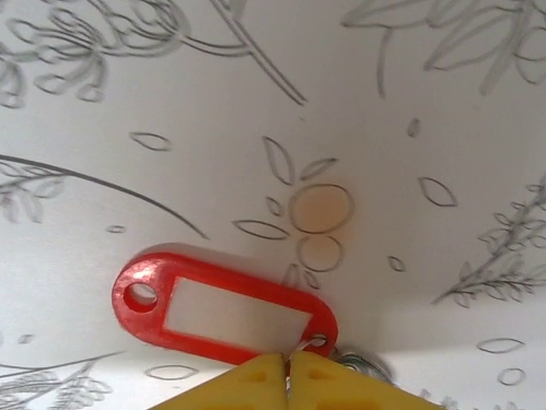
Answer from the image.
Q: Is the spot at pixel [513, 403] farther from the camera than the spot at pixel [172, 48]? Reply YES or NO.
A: YES
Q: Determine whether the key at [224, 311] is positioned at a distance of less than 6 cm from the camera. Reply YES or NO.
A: NO
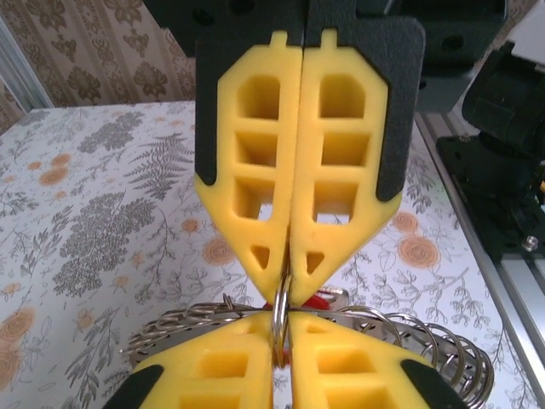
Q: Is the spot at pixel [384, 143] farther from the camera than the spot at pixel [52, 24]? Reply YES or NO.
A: NO
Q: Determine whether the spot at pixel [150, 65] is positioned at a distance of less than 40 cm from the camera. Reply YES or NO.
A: NO
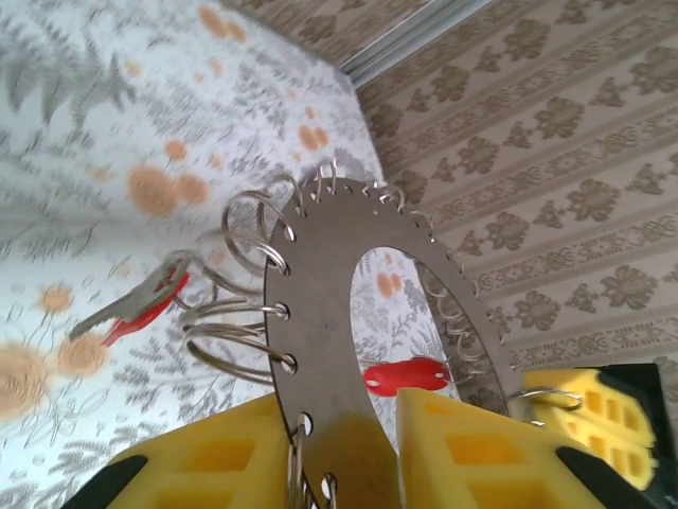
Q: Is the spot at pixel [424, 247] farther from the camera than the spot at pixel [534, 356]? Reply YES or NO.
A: NO
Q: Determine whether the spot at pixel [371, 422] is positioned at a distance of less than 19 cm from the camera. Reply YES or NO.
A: YES
